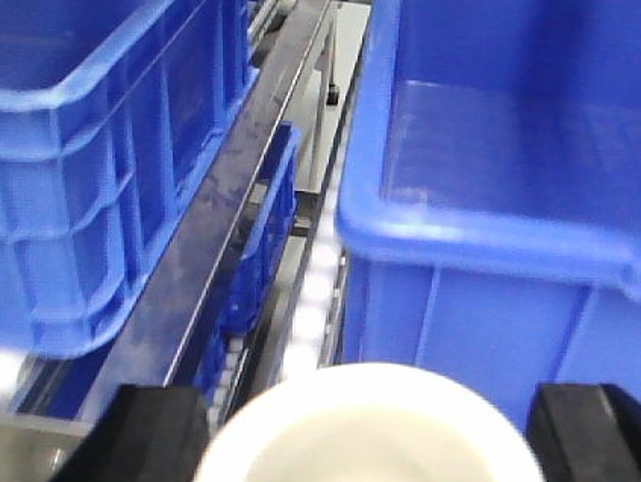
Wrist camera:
In three-dimensional space, how far apart are the spot at x=178, y=58 and the spot at x=102, y=155? Answer: Approximately 5 in.
Which is farther away in this picture, the spot at x=581, y=84 or the spot at x=211, y=76? Answer: The spot at x=581, y=84.
Which is closer to where the photo was taken from, the spot at x=600, y=438 or the spot at x=464, y=314? Answer: The spot at x=600, y=438.
Now find how far the spot at x=464, y=314 is from the spot at x=91, y=11. Answer: Approximately 23 in.
What's the distance from my viewpoint to the spot at x=178, y=58? Answer: Approximately 20 in.
